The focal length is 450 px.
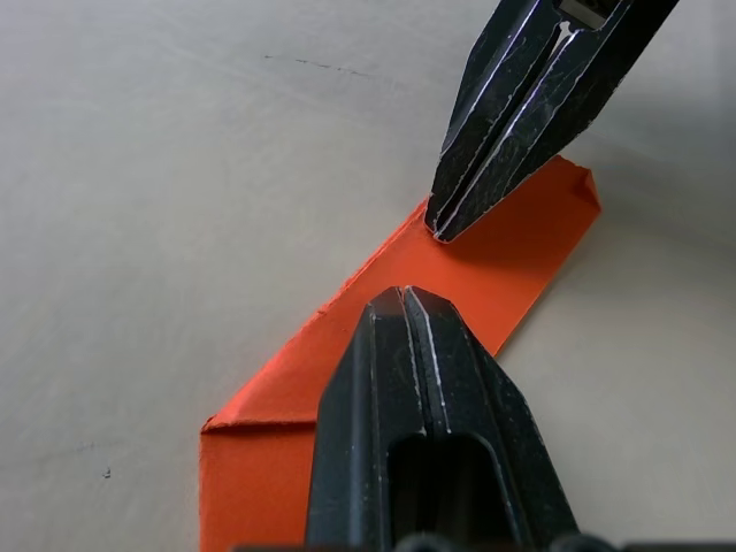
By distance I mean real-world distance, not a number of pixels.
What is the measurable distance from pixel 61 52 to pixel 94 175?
5.0cm

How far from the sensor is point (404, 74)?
14.4cm

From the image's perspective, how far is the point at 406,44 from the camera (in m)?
0.151

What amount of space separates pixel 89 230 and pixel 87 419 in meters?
0.044

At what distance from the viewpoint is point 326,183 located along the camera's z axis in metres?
0.119

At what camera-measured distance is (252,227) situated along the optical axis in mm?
110

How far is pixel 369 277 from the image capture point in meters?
0.108

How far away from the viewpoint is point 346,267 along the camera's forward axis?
0.108 metres

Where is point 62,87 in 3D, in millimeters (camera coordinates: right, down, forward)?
(-86, -52, 125)

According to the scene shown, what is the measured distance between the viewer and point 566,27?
0.097 metres

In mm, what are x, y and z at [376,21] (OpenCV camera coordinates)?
(3, -87, 155)

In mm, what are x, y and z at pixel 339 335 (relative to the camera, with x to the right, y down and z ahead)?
(-6, 13, 98)

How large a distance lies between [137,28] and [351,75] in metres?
0.069

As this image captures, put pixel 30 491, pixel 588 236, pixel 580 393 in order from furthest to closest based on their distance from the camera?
1. pixel 588 236
2. pixel 580 393
3. pixel 30 491

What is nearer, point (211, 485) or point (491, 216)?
point (211, 485)

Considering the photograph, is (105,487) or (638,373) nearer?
(105,487)

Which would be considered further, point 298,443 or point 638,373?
point 638,373

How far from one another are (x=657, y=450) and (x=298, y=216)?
9.6 cm

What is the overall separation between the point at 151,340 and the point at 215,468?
1.20 inches

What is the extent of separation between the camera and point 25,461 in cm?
8.1

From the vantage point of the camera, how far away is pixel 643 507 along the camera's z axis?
0.089 m

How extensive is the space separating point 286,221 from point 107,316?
4.5cm

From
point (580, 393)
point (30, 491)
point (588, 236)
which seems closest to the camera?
point (30, 491)
